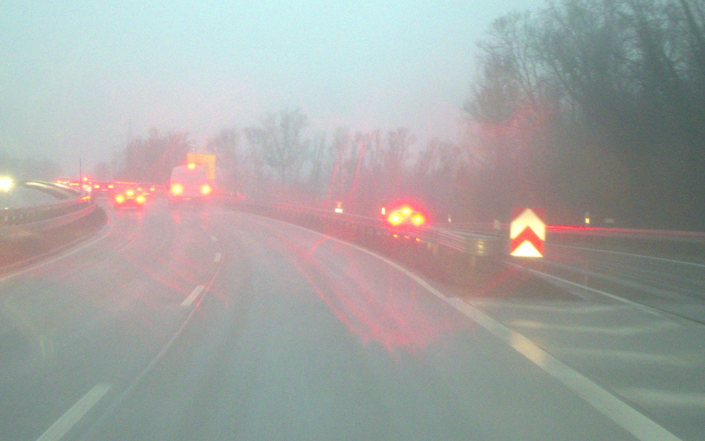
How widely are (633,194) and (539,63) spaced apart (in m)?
2.47

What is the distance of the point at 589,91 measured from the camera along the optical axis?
20947mm

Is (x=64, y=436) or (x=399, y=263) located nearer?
(x=64, y=436)

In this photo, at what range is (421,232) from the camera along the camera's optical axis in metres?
21.1

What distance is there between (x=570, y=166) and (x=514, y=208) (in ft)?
3.52

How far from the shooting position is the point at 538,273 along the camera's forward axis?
2105cm

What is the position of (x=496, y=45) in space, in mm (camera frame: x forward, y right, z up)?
(20974, 2218, 2677)

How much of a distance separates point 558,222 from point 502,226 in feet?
2.83

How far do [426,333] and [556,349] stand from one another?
6.63ft

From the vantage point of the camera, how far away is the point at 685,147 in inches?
819

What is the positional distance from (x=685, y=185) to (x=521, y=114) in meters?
2.71

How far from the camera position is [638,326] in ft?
68.0

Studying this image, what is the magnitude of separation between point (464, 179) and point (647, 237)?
9.62 ft

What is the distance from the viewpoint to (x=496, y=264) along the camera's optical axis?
2114 centimetres

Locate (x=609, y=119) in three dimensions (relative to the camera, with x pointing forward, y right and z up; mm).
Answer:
(20898, 3943, 1538)

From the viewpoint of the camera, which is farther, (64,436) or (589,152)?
(589,152)

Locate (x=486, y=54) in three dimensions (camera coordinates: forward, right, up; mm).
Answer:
(20982, 2068, 2545)

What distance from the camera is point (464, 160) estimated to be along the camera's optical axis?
21206 mm

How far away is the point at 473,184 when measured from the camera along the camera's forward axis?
21187mm

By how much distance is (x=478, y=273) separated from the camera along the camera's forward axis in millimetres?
21124

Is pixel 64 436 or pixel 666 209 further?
pixel 666 209
